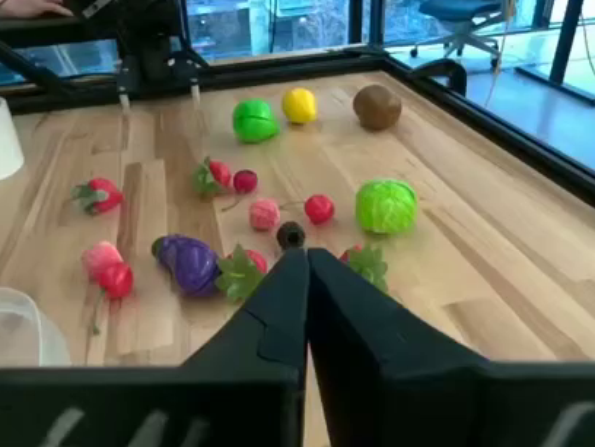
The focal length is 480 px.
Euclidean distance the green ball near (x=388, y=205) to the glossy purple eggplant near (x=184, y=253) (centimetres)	16.1
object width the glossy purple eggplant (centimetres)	3.2
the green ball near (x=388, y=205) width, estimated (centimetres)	4.7
